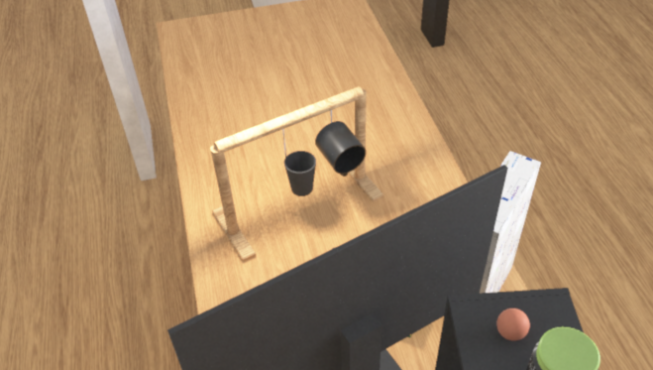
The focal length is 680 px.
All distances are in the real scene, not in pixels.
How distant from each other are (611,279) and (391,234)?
62.08 inches

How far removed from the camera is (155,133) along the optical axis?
9.064ft

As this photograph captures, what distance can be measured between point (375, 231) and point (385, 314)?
0.683 ft

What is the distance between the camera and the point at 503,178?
0.95 m

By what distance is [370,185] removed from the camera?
5.060 feet

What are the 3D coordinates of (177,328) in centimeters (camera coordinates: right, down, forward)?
(-16.9, 16.3, 77.4)

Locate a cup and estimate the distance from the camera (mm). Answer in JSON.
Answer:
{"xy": [300, 179], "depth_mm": 1383}

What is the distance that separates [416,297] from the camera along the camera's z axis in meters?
1.04

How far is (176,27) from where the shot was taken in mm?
2040

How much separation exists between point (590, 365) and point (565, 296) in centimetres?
18.5

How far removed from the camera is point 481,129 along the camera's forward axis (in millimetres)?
2724

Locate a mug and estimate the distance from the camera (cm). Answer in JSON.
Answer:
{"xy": [336, 144], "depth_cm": 137.3}

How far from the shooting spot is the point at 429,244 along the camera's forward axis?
3.139 ft

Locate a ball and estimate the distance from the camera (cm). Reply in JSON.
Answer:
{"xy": [512, 324], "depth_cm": 77.7}

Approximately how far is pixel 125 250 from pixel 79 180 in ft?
1.39

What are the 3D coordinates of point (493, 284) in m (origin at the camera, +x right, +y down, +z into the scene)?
(0.306, 0.181, 1.234)

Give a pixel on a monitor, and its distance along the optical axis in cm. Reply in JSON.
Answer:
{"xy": [340, 321], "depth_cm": 95.9}

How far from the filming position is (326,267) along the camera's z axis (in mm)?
853
